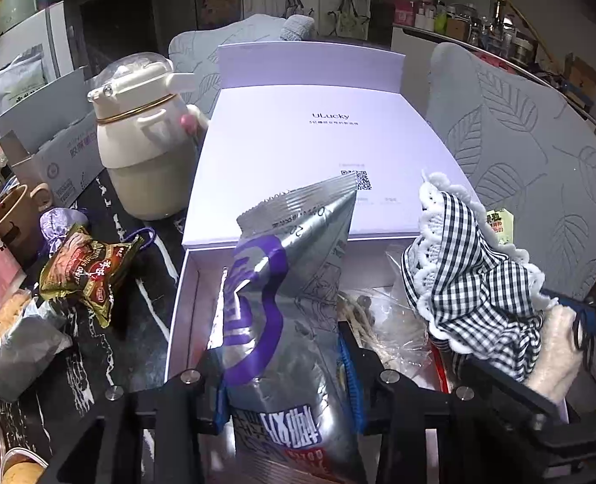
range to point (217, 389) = 3 in
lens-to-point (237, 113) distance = 9 in
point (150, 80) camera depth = 6 in
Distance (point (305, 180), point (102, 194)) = 12 in
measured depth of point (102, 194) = 11 in
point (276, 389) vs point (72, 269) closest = point (276, 389)
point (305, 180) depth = 7 in
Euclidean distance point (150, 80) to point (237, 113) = 4 in
